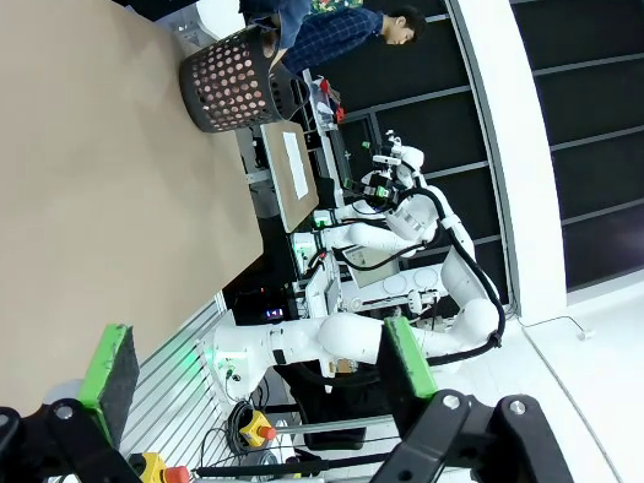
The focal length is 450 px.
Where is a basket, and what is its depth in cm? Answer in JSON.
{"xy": [230, 87], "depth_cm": 91.3}
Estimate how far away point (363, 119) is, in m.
4.854
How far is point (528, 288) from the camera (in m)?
4.211
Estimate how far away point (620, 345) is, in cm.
301.0
